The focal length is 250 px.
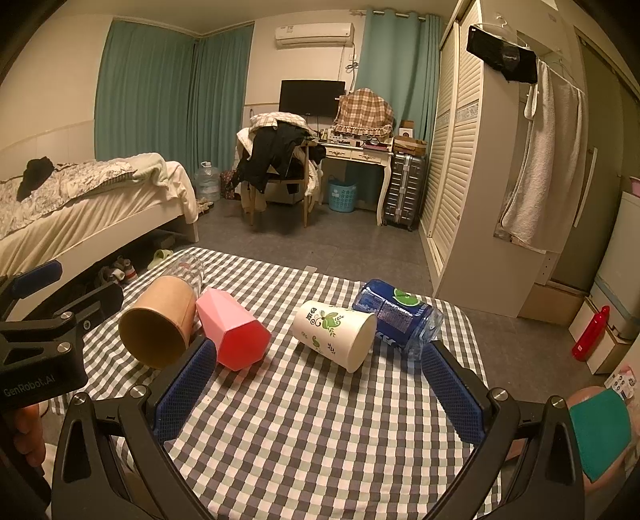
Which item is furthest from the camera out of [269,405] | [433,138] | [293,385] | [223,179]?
[223,179]

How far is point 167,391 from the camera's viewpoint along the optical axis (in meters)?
0.065

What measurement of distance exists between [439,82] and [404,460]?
289.9 centimetres

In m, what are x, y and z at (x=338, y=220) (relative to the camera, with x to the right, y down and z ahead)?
(0.181, -0.460, 2.318)

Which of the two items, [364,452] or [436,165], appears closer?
[364,452]

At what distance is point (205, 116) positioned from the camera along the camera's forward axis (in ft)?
9.060

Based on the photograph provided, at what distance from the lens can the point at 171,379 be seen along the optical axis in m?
0.070

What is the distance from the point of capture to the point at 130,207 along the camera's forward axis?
1018mm

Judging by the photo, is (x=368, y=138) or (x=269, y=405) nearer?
(x=269, y=405)

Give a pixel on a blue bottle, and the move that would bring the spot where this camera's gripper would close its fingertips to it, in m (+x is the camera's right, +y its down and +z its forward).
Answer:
(400, 318), offset (0.094, 0.022, 0.146)

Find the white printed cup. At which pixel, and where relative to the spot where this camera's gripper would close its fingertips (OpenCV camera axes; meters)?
(336, 334), offset (0.016, 0.031, 0.118)

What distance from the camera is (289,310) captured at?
0.355 metres

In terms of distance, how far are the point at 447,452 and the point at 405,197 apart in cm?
223.1

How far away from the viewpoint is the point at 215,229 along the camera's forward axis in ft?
6.290

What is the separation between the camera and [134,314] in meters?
0.214

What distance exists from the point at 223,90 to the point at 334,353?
364.2 centimetres

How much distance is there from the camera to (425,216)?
2124 millimetres

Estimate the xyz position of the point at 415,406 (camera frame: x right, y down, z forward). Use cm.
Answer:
(10.5, 15.2, 22.7)

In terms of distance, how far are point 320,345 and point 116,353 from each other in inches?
10.53
